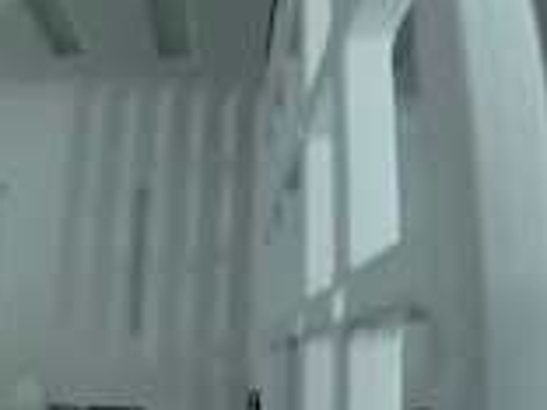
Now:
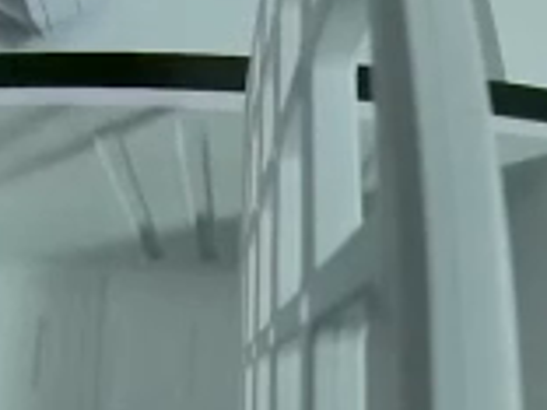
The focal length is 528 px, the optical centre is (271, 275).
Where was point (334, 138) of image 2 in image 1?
moved
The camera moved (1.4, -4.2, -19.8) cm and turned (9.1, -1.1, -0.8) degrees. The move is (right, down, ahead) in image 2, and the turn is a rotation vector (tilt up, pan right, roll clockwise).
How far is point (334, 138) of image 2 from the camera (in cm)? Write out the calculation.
In image 1: it moved, so can't triangulate
Estimated depth ~ 9.5 cm
